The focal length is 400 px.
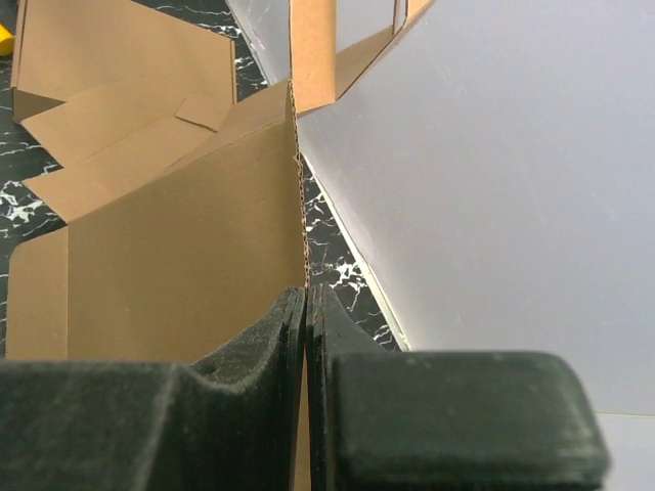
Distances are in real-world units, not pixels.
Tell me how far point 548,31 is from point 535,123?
100mm

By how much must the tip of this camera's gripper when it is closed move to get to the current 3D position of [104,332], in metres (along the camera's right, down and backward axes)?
(-0.164, 0.048, -0.159)

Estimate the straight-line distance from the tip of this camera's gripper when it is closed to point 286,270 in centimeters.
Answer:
5.3

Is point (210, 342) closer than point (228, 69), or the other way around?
point (210, 342)

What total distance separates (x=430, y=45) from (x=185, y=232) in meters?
0.445

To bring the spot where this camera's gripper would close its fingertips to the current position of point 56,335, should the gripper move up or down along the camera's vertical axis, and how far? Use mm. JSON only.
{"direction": "down", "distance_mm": 58}

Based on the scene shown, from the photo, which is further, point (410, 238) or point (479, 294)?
point (410, 238)

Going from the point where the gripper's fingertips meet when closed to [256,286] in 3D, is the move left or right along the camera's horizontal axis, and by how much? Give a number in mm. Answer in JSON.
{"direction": "left", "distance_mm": 30}

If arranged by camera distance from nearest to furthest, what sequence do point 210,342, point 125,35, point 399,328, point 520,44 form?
point 210,342 < point 520,44 < point 125,35 < point 399,328

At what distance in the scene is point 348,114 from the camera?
661 millimetres

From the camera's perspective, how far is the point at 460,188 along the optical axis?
58.2 cm

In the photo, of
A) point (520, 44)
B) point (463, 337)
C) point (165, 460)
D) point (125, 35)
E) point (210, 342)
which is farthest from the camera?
point (463, 337)

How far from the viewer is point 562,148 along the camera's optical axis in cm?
47.8

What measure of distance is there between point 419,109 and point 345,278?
29.7 cm

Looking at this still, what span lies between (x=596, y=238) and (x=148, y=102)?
58.5 centimetres

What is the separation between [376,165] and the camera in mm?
663

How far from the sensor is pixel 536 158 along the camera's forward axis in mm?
500

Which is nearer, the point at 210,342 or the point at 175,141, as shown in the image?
the point at 210,342

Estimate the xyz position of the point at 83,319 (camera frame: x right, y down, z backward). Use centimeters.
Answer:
(-20.2, 5.8, -32.9)

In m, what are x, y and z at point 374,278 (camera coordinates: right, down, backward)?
(0.083, 0.054, -0.736)

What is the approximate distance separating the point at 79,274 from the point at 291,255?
0.234 meters

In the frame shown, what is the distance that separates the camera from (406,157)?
2.036 ft

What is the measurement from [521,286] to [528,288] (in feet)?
0.033

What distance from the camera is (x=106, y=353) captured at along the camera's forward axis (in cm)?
30.2

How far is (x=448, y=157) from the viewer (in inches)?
22.69

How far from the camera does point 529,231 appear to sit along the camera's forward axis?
538 millimetres

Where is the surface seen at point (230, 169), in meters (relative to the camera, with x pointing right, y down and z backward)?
(-0.058, -0.048, -0.241)
